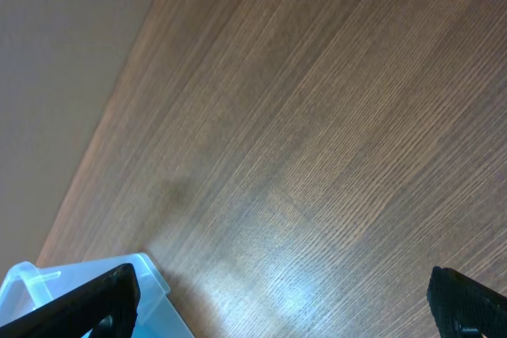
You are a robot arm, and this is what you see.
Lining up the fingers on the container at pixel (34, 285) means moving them 9.5 in to the left and 5.8 in down.
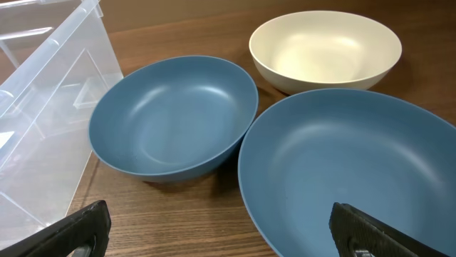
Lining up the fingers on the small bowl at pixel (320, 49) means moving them 6.4 in to the right and 1.1 in up.
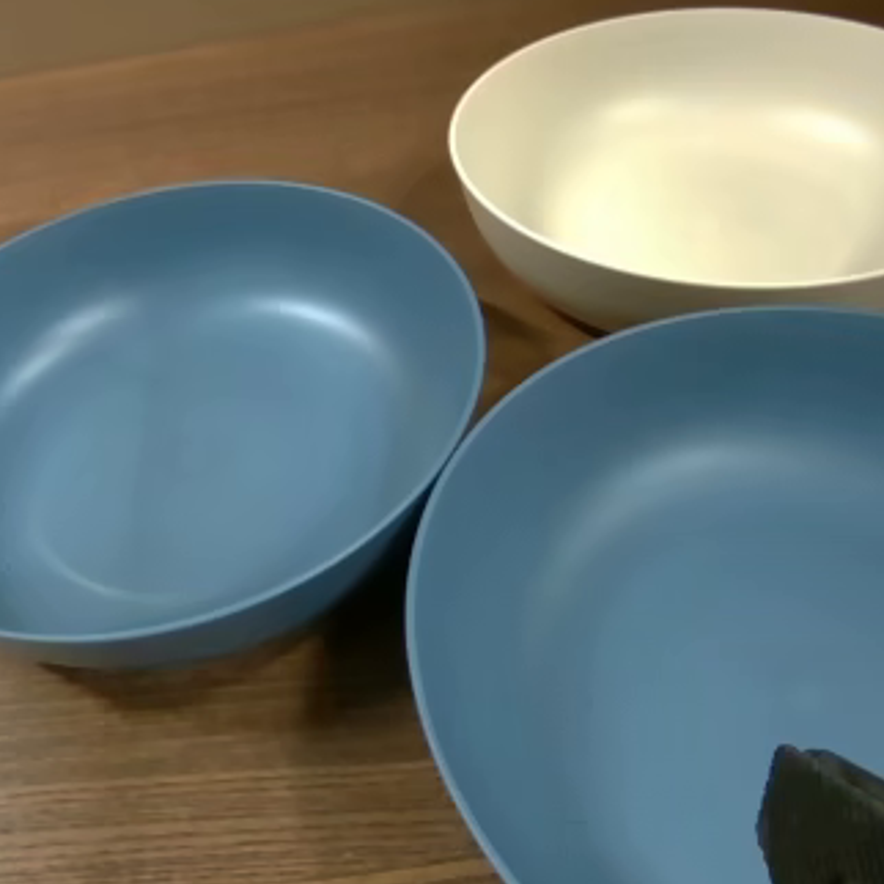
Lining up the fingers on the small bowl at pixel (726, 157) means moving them 6.4 in to the right and 1.1 in up.
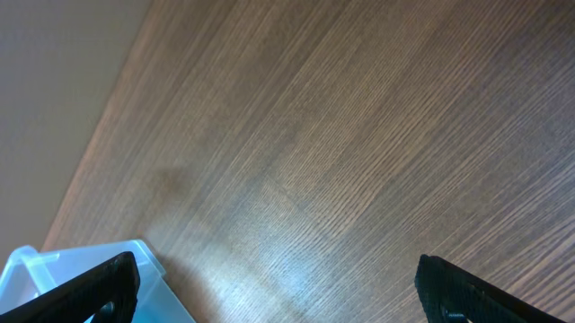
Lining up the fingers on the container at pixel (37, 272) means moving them 9.6 in to the left and 5.8 in down.
